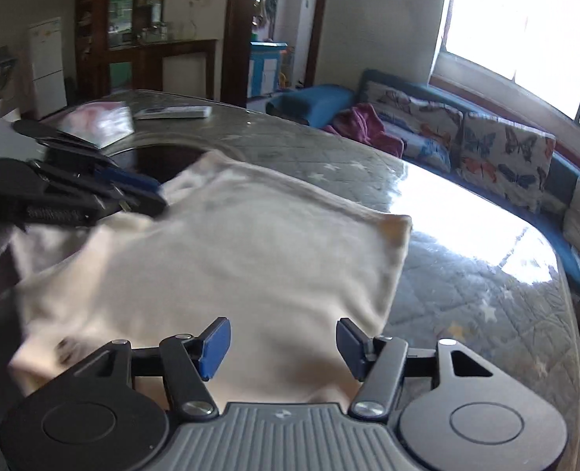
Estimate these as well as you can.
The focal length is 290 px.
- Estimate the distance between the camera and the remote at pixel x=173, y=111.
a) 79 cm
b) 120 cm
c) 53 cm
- c
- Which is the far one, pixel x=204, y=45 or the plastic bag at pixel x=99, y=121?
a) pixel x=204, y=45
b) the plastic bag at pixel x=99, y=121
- a
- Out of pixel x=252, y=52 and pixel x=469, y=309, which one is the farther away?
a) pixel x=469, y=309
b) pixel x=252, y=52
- b
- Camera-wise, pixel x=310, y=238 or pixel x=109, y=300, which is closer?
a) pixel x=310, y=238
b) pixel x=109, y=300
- b
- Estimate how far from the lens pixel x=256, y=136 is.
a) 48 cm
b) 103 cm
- a
